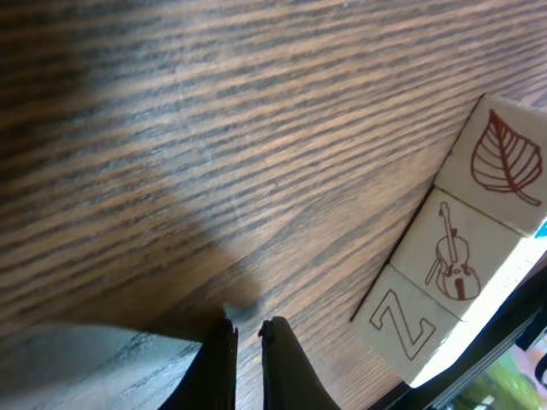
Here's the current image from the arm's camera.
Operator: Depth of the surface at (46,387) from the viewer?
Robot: Depth: 68 mm.
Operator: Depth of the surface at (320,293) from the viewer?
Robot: Depth: 116 mm.
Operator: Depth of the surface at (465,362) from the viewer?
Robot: Depth: 270 mm.
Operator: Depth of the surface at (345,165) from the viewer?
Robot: Depth: 87 mm.
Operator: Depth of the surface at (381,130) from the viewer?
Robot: Depth: 88 mm.
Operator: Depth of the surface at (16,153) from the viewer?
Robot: Depth: 44 mm.
